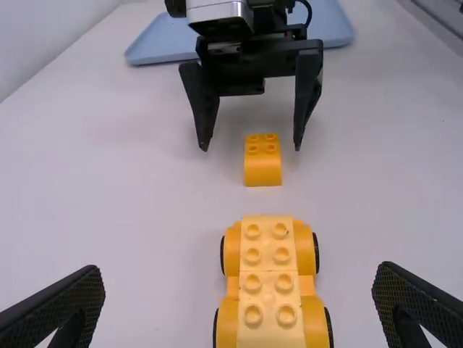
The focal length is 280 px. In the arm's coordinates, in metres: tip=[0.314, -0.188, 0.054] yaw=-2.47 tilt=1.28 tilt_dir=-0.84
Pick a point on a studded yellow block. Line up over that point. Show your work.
Studded yellow block: pixel (262, 151)
Where the gripper would land: (259, 333)
Offset right in the picture ≈ 0.009 m
Offset up in the picture ≈ 0.148 m
Picture right, in the arm's axes = (cos(yaw), sin(yaw)) = (cos(-2.47), sin(-2.47)) = (-0.783, -0.622)
Picture up, in the arm's axes = (-sin(yaw), cos(yaw)) = (0.622, -0.783)
Move = offset right × picture right + offset up × picture up = 0.009 × (-0.783, -0.622) + 0.148 × (0.622, -0.783) = (0.085, -0.121) m
Target = tip + move = (0.314, -0.188) + (0.085, -0.121) = (0.399, -0.309) m
Length of the move = √(0.085² + (-0.121)²) = 0.148 m
Lined up before moving (within 0.02 m)? 0.148 ≥ 0.02, so no
